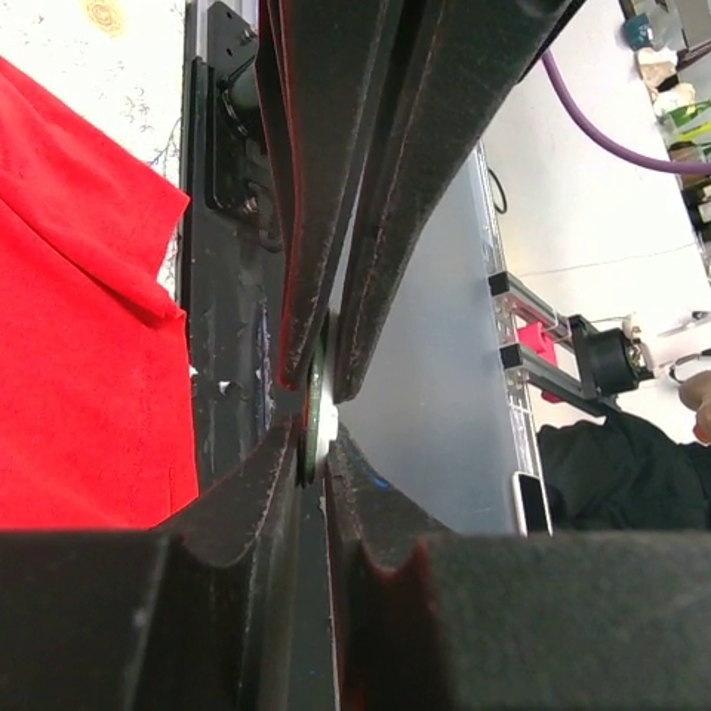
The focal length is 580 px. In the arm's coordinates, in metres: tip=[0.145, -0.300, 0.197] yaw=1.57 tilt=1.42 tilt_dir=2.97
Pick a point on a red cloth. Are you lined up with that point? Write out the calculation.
Red cloth: pixel (24, 371)
Where the gripper would land if it went straight down: (19, 519)
Gap right in the image ≈ -0.013 m
Gap up in the image ≈ 0.067 m
Image right, in the arm's axes = (cos(yaw), sin(yaw)) = (cos(1.57), sin(1.57)) = (0.001, 1.000)
Image up, in the arm's axes = (-sin(yaw), cos(yaw)) = (-1.000, 0.001)
Move = gap right × image right + gap up × image up = -0.013 × (0.001, 1.000) + 0.067 × (-1.000, 0.001) = (-0.067, -0.013) m
New position = tip + move = (0.145, -0.300) + (-0.067, -0.013) = (0.078, -0.313) m
Length of the move = √((-0.067)² + (-0.013)²) = 0.068 m
Lined up (within 0.02 m)? 0.068 ≥ 0.02, so no
